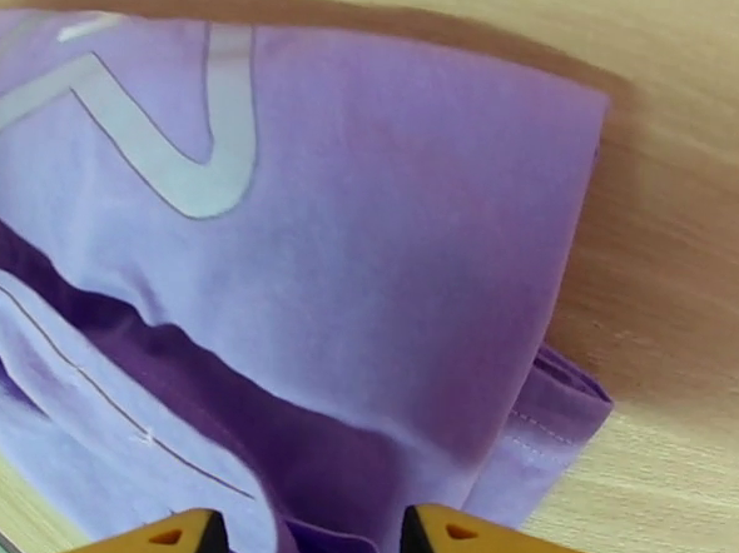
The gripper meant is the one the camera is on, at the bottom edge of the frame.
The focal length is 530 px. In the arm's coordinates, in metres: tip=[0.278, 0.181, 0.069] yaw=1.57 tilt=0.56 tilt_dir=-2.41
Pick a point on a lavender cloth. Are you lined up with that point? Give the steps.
Lavender cloth: pixel (246, 275)
Going straight down, the gripper lands at: (370, 462)
Offset right in the image ≈ -0.027 m
Offset up in the image ≈ 0.046 m
Image right, in the arm's axes = (cos(yaw), sin(yaw)) = (cos(1.57), sin(1.57)) = (0.001, 1.000)
Image up, in the arm's axes = (-sin(yaw), cos(yaw)) = (-1.000, 0.001)
Move = offset right * image right + offset up * image up = -0.027 * (0.001, 1.000) + 0.046 * (-1.000, 0.001) = (-0.046, -0.027) m
New position = tip + move = (0.278, 0.181) + (-0.046, -0.027) = (0.232, 0.154) m
Length of the move = sqrt((-0.046)^2 + (-0.027)^2) = 0.053 m
Lined up (within 0.02 m)? 0.053 >= 0.02, so no
